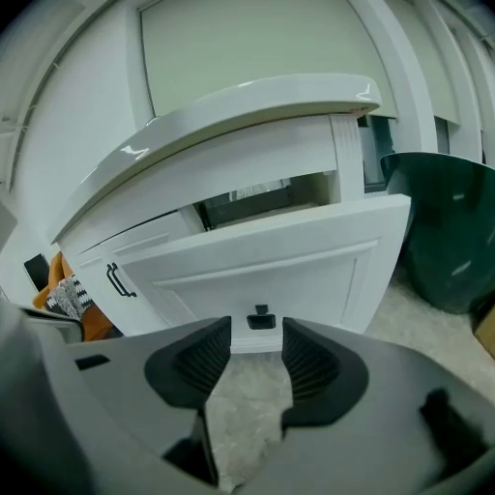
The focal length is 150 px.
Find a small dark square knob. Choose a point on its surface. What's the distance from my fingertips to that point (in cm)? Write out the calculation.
Where the fingertips would meet: at (246, 316), depth ~ 10.7 cm
Small dark square knob: at (261, 317), depth ~ 15.3 cm
Ahead = object depth - fingertip depth = 15.3 - 10.7 = 4.6 cm
Right of the fingertips ~ 1.3 cm
Down from the fingertips ~ 2.4 cm
Distance = sqrt(ahead**2 + right**2 + down**2) = sqrt(4.6**2 + 1.3**2 + 2.4**2) = 5.3 cm
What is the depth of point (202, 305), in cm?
14.9
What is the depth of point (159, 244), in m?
0.28
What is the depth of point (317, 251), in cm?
11.0
